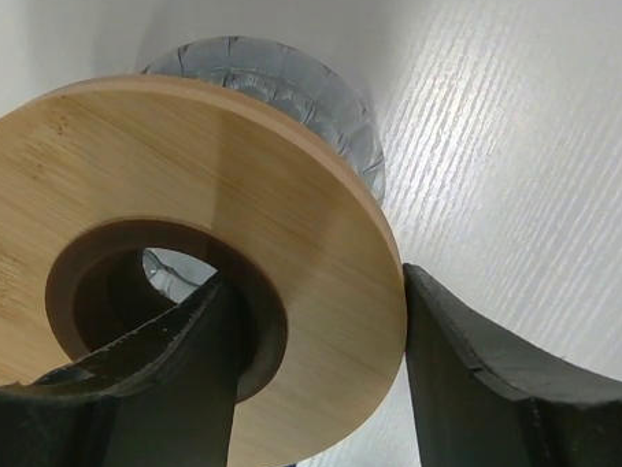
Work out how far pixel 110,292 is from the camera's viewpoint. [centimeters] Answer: 15 centimeters
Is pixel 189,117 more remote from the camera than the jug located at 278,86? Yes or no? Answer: No
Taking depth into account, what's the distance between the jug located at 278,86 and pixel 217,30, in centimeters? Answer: 3 centimeters
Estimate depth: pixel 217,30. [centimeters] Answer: 20 centimeters
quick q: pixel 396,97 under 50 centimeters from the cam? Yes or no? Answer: Yes
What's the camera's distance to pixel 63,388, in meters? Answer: 0.07 meters
